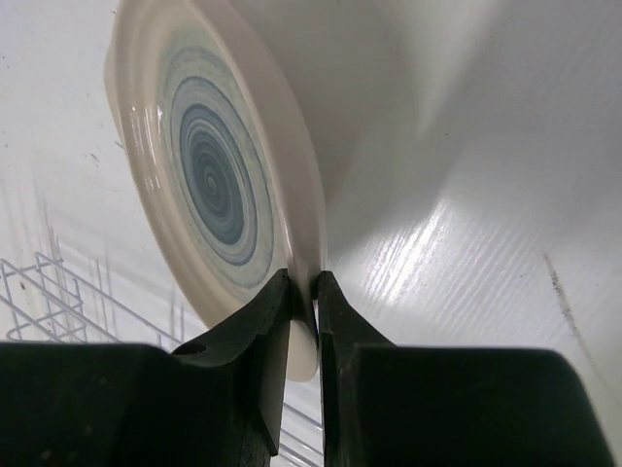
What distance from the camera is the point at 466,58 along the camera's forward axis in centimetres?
15.9

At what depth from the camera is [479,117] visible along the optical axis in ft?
0.54

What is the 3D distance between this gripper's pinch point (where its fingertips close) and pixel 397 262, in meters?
0.08

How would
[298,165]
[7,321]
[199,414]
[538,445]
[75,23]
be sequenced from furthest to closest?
[7,321] → [75,23] → [298,165] → [199,414] → [538,445]

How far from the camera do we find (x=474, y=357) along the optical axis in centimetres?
3.4

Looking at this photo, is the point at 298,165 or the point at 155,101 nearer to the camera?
the point at 298,165

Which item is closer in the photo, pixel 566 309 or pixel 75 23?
pixel 566 309

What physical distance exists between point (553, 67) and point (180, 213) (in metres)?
0.22

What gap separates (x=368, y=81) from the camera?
18.1 centimetres

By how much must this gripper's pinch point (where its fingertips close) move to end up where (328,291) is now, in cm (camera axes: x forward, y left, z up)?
(-3.2, -0.9, 0.0)

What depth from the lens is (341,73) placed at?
18.6 centimetres

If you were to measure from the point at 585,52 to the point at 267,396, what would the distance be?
0.527ft

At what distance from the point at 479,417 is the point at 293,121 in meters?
0.12

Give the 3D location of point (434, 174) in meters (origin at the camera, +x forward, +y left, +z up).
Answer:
(0.182, -0.055, 0.027)

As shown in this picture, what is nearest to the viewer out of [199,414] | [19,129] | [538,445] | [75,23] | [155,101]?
[538,445]

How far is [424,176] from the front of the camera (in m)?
0.18

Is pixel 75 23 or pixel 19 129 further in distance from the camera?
pixel 19 129

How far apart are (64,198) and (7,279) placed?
22.9 cm

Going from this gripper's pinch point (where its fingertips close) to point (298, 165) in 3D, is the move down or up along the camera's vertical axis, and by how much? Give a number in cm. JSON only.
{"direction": "up", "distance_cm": 4.2}

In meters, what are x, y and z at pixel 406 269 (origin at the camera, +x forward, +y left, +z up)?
(0.208, -0.047, -0.021)

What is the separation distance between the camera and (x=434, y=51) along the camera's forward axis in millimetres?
163

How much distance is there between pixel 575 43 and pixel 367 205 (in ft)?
0.36

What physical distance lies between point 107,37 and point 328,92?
0.545ft

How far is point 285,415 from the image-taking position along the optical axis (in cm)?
30.9

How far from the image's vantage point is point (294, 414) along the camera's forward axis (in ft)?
0.99

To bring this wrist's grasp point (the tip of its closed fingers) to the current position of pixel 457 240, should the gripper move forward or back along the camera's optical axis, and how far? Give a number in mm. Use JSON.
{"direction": "forward", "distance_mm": 40}

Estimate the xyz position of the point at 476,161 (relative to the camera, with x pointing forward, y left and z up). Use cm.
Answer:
(17.1, -7.1, 3.1)
